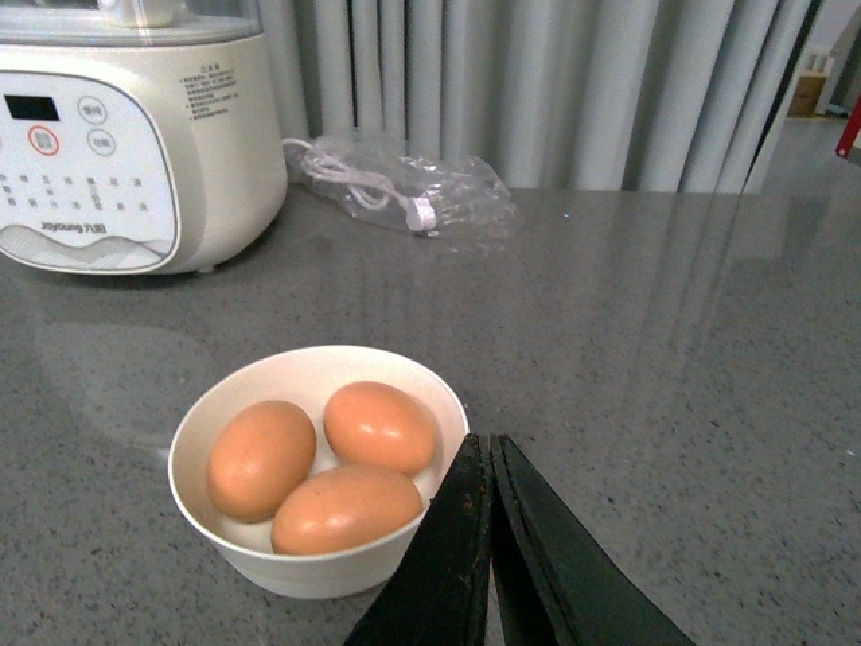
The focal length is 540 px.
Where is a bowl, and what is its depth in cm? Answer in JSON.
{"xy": [303, 376], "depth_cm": 26.0}
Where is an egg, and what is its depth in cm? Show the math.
Pixel: (264, 451)
Edge pixels: (216, 508), (301, 409)
Span in pixels = √((301 - 216)² + (508 - 409)²) = 130 px
True span ≈ 5.2 cm
Distance = focal length · true span / span in pixels = 540 · 5.2 / 130 = 21.6 cm
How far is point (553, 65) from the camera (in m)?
0.584
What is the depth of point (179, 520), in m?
0.234
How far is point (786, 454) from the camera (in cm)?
27.7
